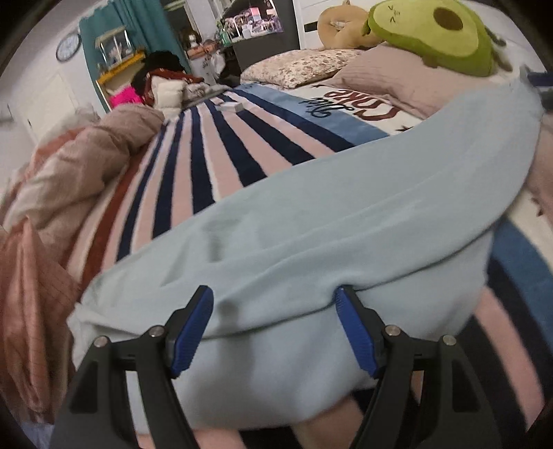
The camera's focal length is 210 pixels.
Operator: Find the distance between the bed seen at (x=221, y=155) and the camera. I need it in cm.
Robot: approximately 35.0 cm
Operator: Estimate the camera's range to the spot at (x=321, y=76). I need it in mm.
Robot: approximately 540 mm
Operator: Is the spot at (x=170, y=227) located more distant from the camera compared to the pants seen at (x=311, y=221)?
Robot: yes
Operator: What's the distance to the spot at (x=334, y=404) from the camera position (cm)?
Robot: approximately 8.9 cm
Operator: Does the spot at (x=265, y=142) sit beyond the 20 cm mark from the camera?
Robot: yes
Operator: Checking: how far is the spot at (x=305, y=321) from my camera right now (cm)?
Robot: approximately 12.5 cm
